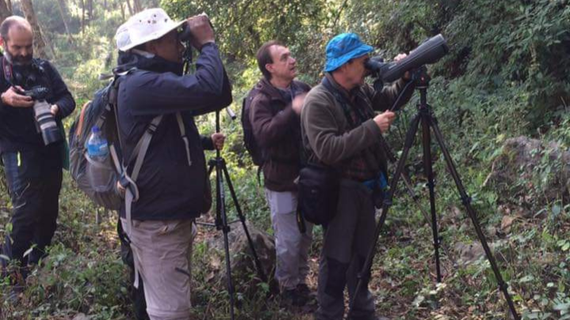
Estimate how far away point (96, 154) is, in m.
3.107
